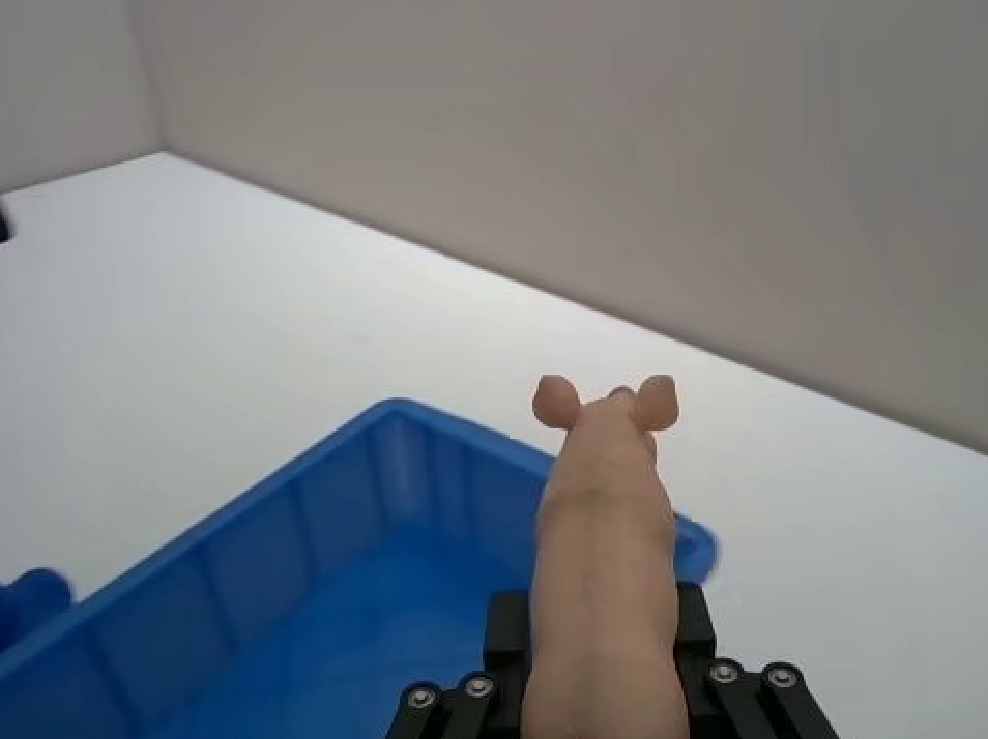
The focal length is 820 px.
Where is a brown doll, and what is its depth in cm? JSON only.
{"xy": [605, 706], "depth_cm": 13.4}
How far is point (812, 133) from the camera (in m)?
0.470
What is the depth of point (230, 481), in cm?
44.7
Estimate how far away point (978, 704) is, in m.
0.346
